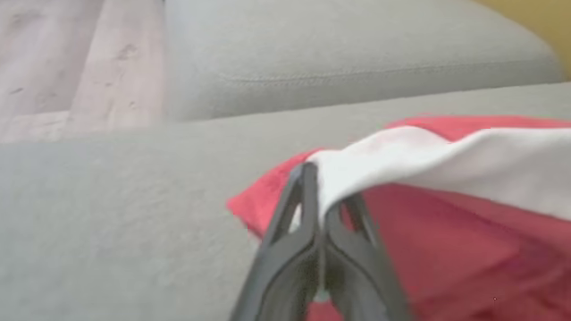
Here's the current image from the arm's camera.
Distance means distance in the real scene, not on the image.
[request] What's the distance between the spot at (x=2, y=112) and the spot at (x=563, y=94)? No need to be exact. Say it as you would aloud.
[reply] One hundred eighteen centimetres
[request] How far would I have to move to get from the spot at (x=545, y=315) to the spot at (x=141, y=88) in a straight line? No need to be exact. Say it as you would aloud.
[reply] One hundred eighteen centimetres
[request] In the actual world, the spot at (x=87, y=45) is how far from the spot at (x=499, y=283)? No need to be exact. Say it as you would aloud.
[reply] One hundred fifty-six centimetres
